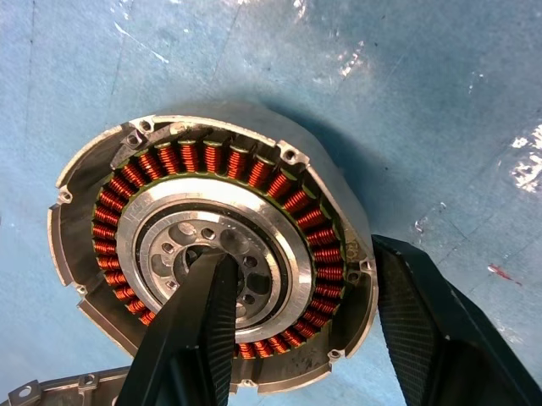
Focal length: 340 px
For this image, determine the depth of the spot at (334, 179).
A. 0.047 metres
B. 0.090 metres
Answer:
B
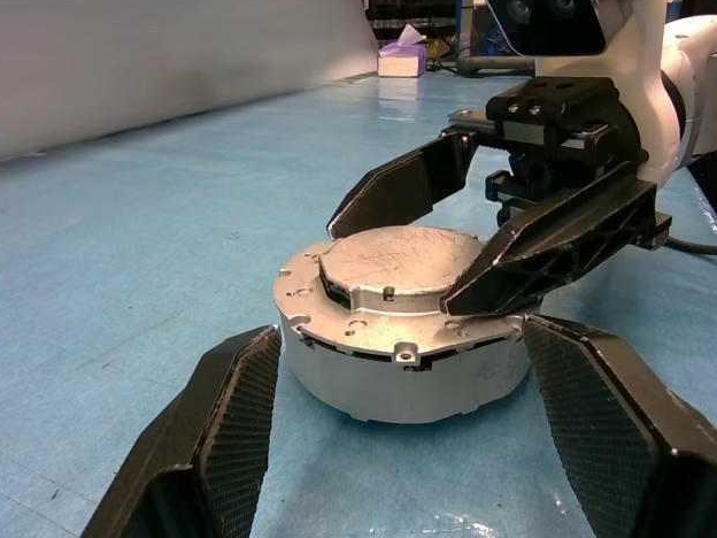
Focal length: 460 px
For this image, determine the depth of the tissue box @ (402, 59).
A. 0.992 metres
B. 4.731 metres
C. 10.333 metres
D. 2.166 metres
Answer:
A
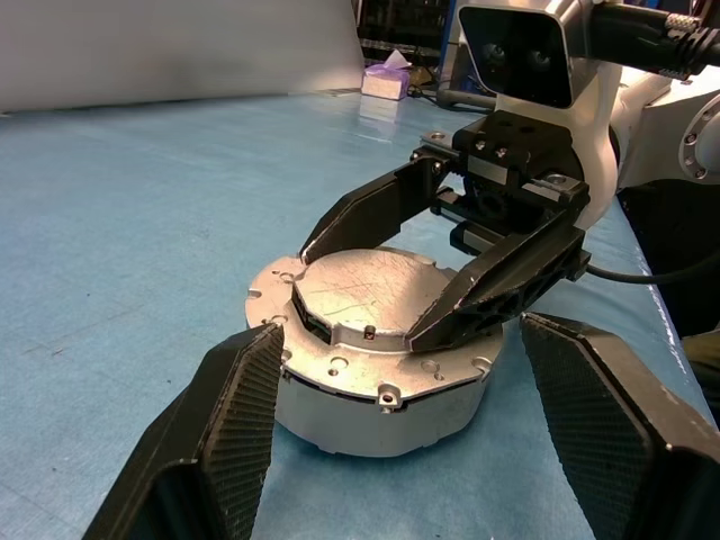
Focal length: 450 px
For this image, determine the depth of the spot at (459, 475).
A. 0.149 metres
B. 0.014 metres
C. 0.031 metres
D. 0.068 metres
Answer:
A
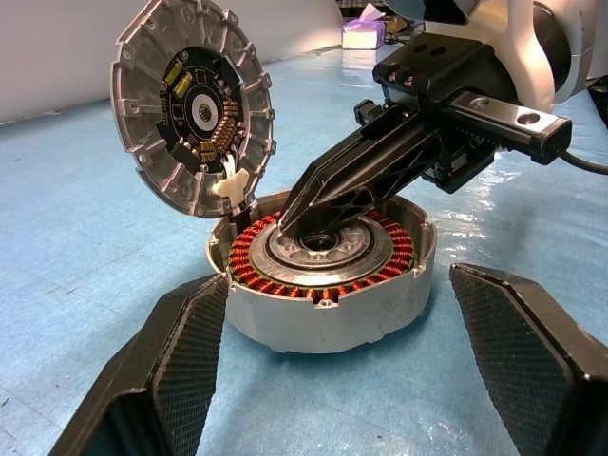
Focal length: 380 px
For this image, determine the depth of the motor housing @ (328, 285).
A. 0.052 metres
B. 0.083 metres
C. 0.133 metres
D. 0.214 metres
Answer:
C
